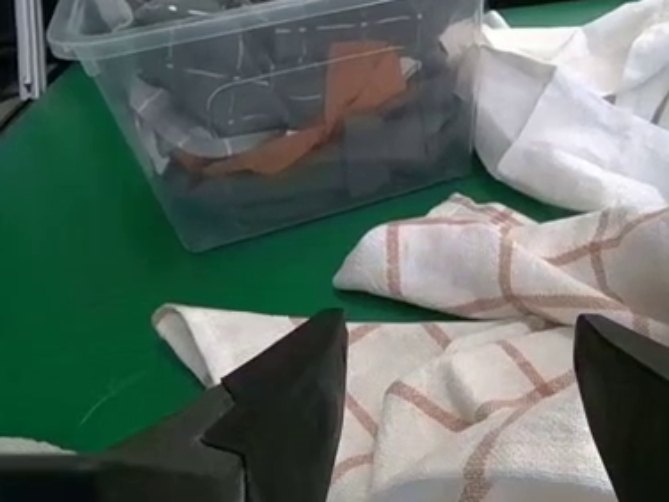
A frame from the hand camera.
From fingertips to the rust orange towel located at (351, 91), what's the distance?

10 inches

